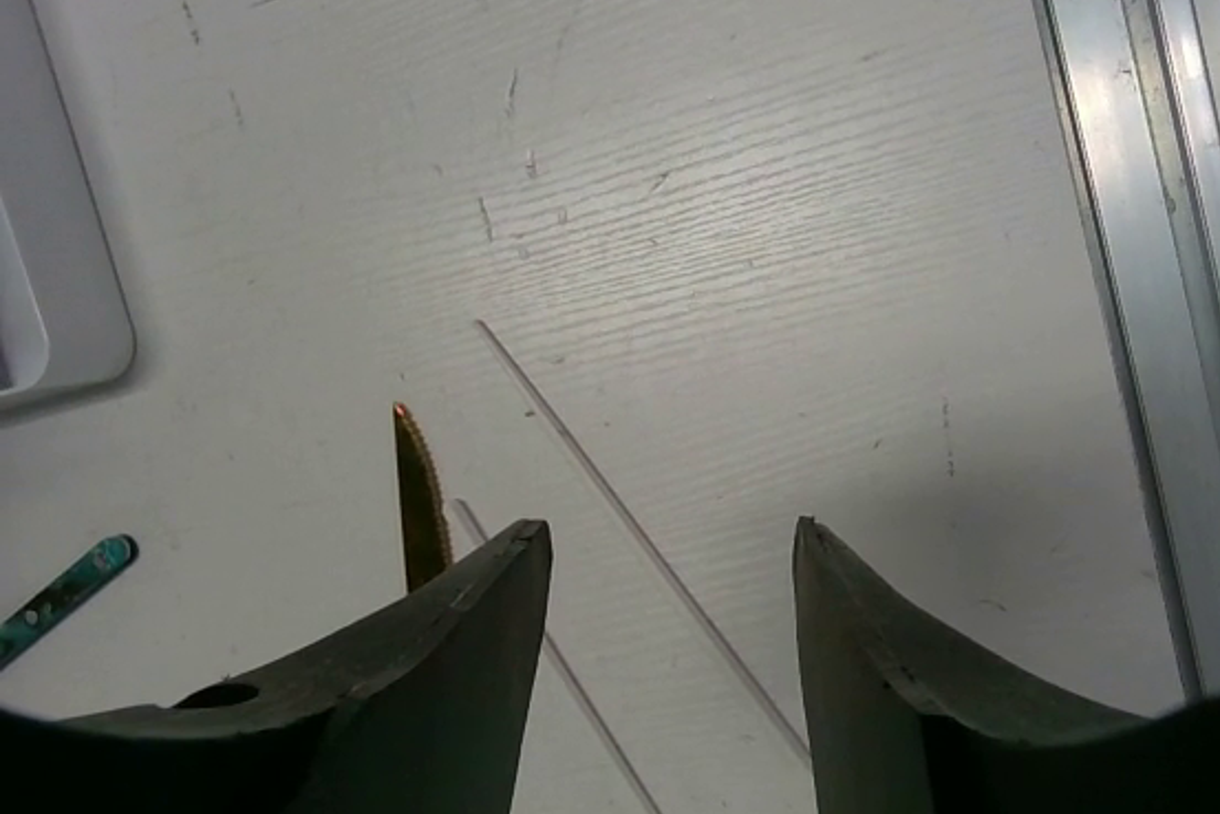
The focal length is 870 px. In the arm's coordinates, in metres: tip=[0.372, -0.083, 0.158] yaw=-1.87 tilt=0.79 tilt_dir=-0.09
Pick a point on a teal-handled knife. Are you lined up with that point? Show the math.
Teal-handled knife: at (104, 561)
Going straight down, the gripper lands at: (777, 445)
Gap right in the image ≈ -0.271 m
Gap up in the image ≈ -0.055 m
Image right, in the arm's axes = (cos(yaw), sin(yaw)) = (cos(-1.87), sin(-1.87)) = (-0.295, -0.956)
Image up, in the arm's axes = (-sin(yaw), cos(yaw)) = (0.956, -0.295)
Move = gap right × image right + gap up × image up = -0.271 × (-0.295, -0.956) + (-0.055) × (0.956, -0.295) = (0.027, 0.275) m
New position = tip + move = (0.372, -0.083) + (0.027, 0.275) = (0.399, 0.192) m
Distance to move = √(0.027² + 0.275²) = 0.276 m
Lined up (within 0.02 m)? 0.276 ≥ 0.02, so no
